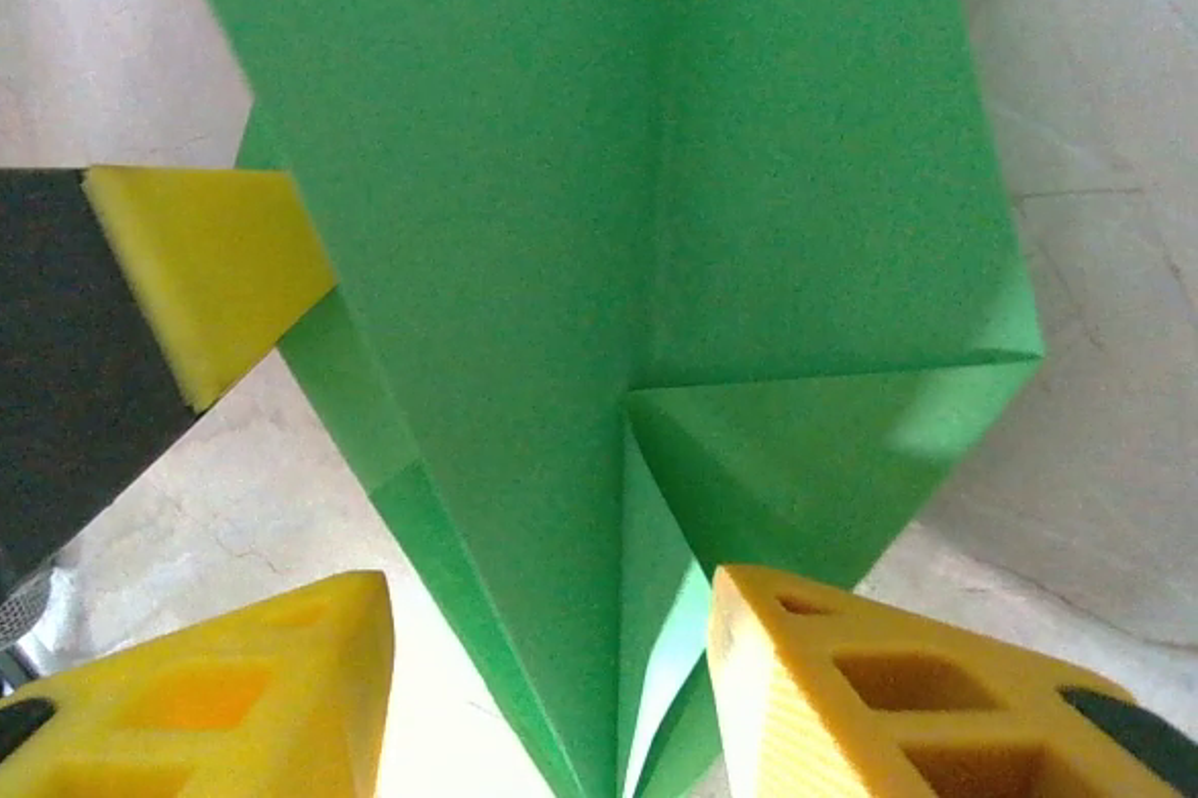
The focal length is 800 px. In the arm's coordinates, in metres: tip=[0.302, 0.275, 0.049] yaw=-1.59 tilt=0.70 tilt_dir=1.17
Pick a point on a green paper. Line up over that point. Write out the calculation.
Green paper: pixel (619, 109)
Where the gripper would land: (676, 517)
Offset right in the image: about -0.006 m
Offset up in the image: about 0.058 m
Image right, in the arm's axes = (cos(yaw), sin(yaw)) = (cos(-1.59), sin(-1.59)) = (-0.019, -1.000)
Image up, in the arm's axes = (-sin(yaw), cos(yaw)) = (1.000, -0.019)
Move = offset right * image right + offset up * image up = -0.006 * (-0.019, -1.000) + 0.058 * (1.000, -0.019) = (0.058, 0.005) m
Goal = tip + move = (0.302, 0.275) + (0.058, 0.005) = (0.360, 0.280) m
Length of the move = sqrt(0.058^2 + 0.005^2) = 0.058 m
Already lined up (within 0.02 m)? 0.058 >= 0.02, so no
